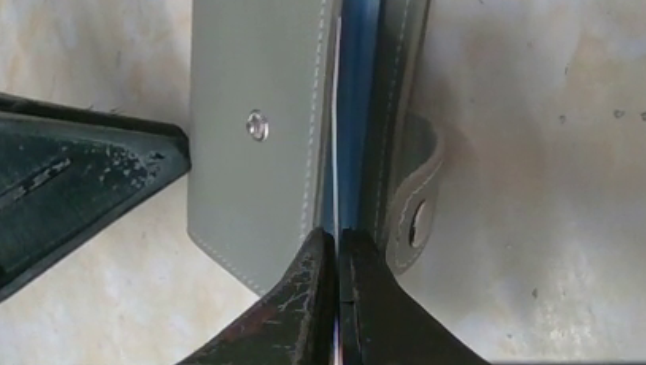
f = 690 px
How far does point <162, 35> lie from the point of view of this shot?
The depth is 25.3 cm.
In this picture, how far from the camera is point <605, 29>?
13.9 cm or so.
Kindly provide the distance between point <605, 29> and point <513, 153>.
My estimate is 3.6 cm.
Looking at this photo, what's the depth of point <569, 284>?
The depth is 15.6 cm.
the depth at point <513, 153>?
That's 16.0 cm.
